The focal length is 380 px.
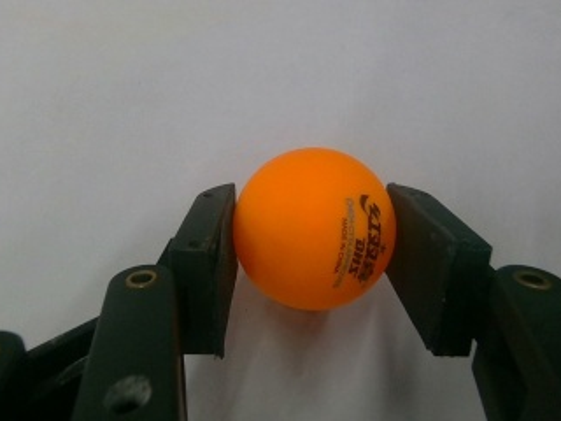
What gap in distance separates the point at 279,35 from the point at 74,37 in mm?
87

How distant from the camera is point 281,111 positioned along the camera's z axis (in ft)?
0.498

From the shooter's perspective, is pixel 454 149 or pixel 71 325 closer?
pixel 71 325

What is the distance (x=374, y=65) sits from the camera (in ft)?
0.558

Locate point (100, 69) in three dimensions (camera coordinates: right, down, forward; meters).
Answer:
(-0.072, -0.057, 0.150)

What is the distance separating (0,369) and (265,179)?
56 millimetres

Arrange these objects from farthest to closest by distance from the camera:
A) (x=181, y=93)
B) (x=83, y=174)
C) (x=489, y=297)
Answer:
(x=181, y=93) → (x=83, y=174) → (x=489, y=297)

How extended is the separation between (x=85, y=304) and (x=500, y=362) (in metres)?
0.105

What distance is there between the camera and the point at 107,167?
131 mm

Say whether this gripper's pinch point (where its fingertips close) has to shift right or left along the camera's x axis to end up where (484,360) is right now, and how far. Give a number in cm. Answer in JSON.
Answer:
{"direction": "right", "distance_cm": 3.1}

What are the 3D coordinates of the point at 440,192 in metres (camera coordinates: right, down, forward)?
(0.060, -0.007, 0.144)

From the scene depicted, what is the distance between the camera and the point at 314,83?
0.161m

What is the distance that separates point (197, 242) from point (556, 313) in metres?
0.063

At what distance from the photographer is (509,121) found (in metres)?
0.165

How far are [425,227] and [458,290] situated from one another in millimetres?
14

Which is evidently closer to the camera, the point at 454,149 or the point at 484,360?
the point at 484,360

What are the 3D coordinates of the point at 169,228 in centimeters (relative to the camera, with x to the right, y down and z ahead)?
(-3.6, 0.6, 12.4)

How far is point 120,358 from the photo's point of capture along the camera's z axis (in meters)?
0.052

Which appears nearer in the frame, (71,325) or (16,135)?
(71,325)

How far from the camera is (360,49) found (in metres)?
0.173

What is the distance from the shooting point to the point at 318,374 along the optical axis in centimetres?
10.9

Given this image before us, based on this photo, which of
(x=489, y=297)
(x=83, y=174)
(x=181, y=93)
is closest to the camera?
(x=489, y=297)

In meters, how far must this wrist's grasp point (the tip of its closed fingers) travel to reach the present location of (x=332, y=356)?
0.042

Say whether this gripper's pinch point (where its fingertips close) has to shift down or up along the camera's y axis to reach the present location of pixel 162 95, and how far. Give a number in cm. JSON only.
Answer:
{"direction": "up", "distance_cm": 4.7}

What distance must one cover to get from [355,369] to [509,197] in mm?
91

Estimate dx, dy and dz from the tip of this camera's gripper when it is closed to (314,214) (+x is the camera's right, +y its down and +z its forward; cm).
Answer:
(-0.1, -0.1, -3.6)

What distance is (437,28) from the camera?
187mm
